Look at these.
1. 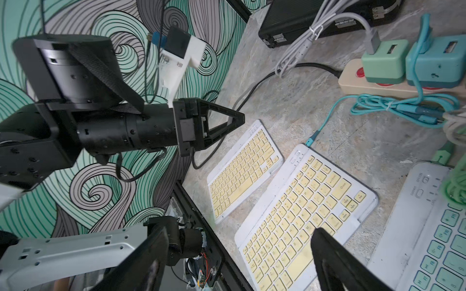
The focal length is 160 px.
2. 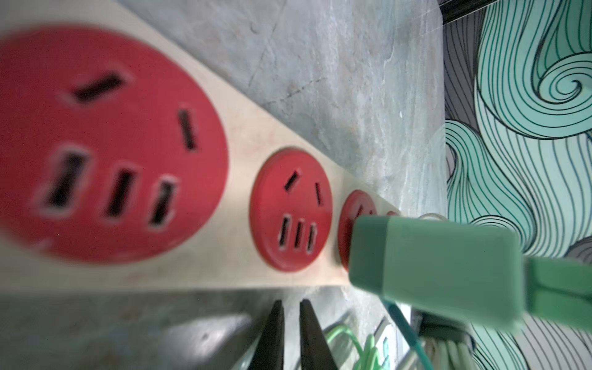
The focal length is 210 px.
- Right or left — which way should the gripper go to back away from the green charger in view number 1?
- left
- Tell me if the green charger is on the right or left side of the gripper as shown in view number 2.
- right
